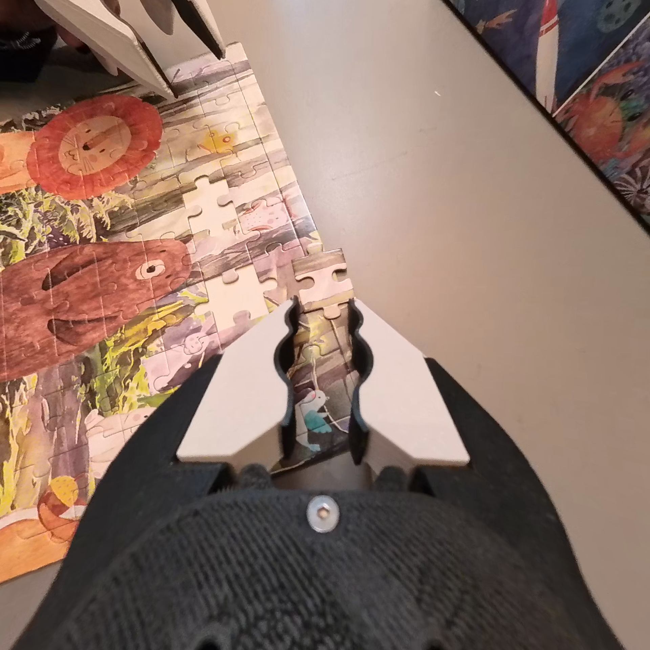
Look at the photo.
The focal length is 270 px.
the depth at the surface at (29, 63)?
~8.6 inches
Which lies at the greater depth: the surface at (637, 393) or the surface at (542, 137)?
the surface at (542, 137)
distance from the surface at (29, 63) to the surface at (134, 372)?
~10.9 inches
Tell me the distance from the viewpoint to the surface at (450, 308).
~6.0 inches
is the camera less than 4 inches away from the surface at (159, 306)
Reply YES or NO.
NO
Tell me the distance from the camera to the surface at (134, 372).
~6.1 inches
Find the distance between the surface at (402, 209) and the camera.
~6.7 inches
